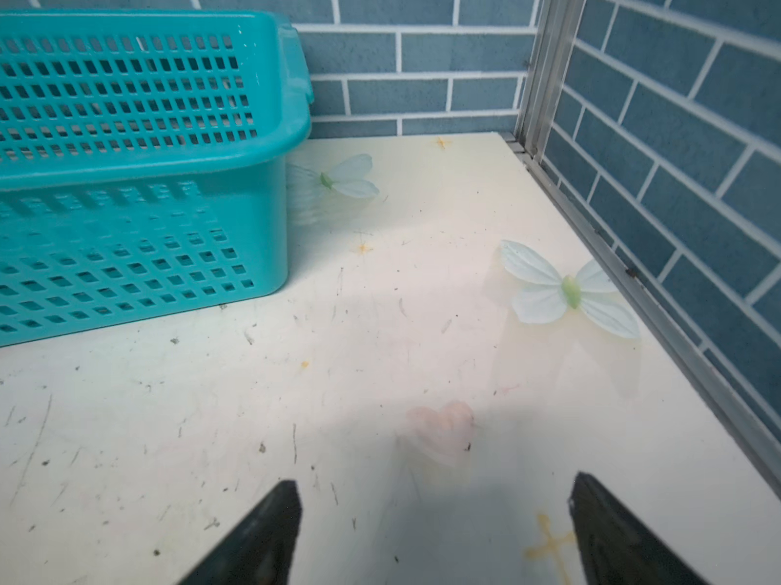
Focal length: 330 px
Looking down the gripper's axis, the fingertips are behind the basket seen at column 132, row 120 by 28 centimeters.
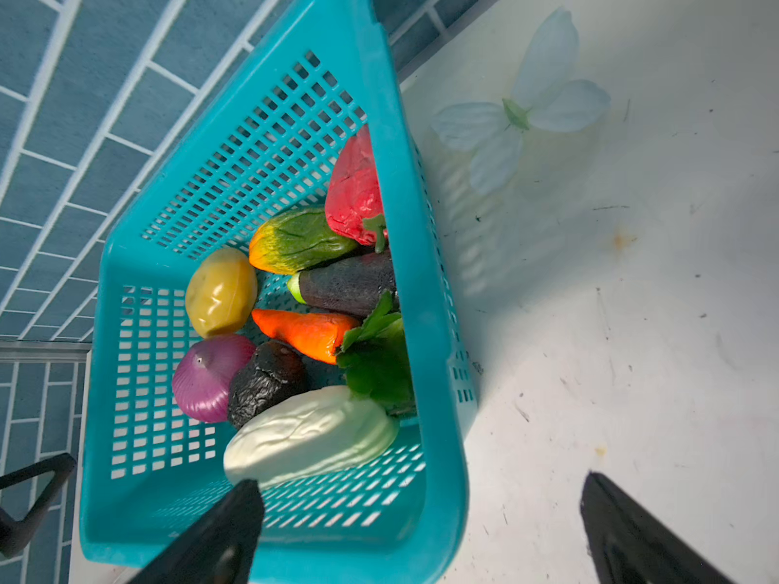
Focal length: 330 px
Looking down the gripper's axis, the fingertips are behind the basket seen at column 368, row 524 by 2 centimeters.
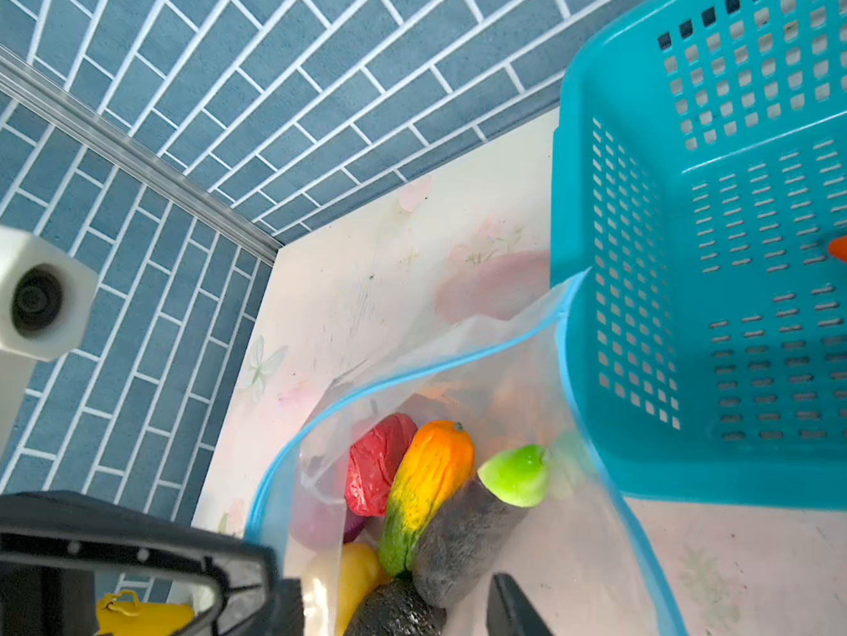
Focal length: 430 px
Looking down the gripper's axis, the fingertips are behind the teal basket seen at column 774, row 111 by 24 centimeters.
